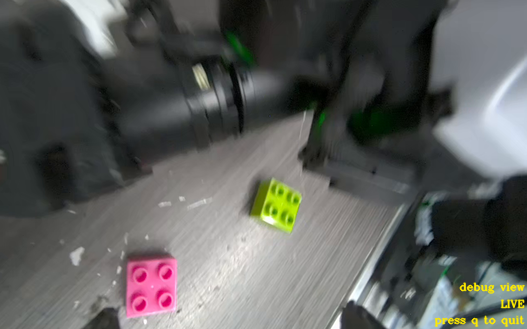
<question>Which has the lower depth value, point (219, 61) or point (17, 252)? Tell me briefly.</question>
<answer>The closer one is point (219, 61).</answer>
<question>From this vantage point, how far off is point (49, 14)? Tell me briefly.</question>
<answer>Maybe 85 millimeters.</answer>
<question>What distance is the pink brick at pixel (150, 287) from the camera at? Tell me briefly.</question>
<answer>Roughly 171 millimeters.</answer>
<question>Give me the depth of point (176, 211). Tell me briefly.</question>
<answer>Point (176, 211) sits about 205 millimeters away.</answer>
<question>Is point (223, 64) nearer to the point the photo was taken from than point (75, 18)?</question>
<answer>No.</answer>
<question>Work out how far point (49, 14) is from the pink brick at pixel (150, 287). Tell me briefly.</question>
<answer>Looks like 149 millimeters.</answer>
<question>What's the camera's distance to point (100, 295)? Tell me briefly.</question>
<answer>It's 171 millimeters away.</answer>
